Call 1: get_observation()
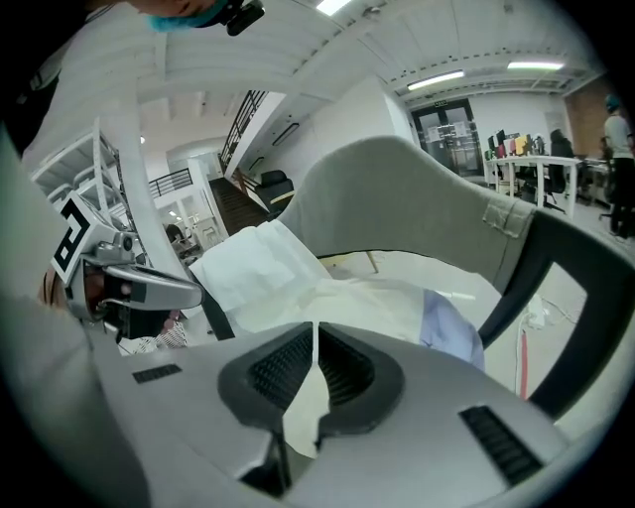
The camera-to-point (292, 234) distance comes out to 0.35 m.
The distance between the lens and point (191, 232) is 4.91 m.
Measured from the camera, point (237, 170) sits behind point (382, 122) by 2.66 m.
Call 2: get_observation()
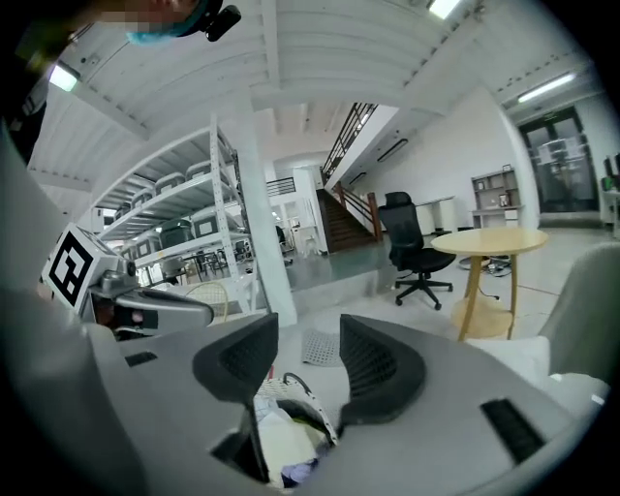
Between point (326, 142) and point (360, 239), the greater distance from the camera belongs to point (326, 142).
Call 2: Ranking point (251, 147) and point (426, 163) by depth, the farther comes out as point (426, 163).
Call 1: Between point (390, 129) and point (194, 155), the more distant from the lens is point (194, 155).
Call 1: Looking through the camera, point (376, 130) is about 2.40 m away.
